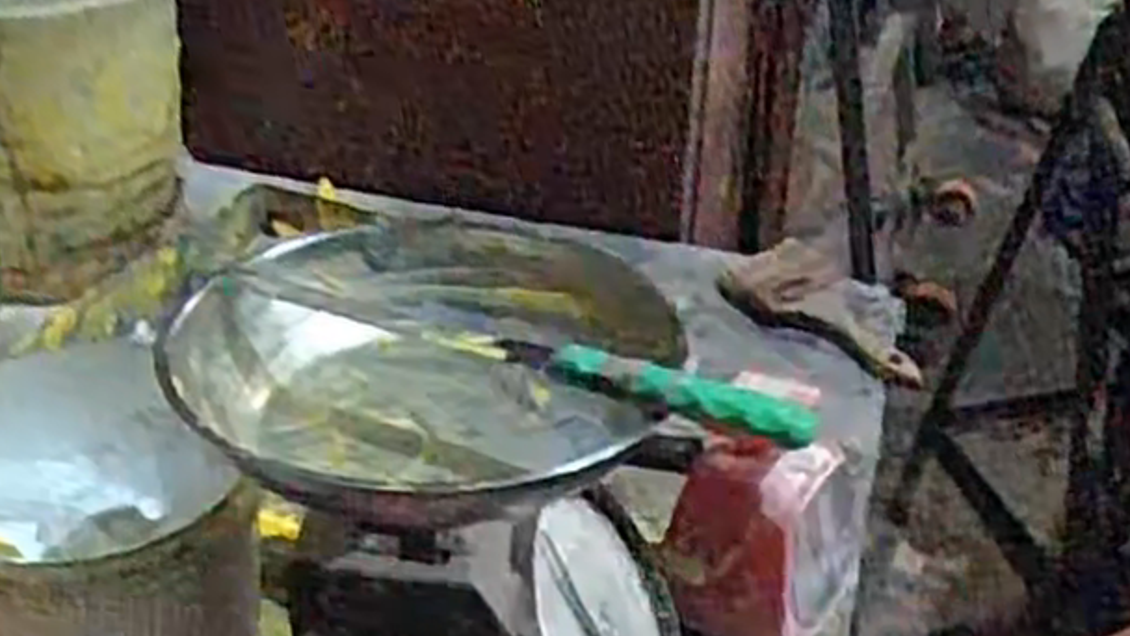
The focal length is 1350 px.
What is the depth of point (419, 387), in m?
0.682
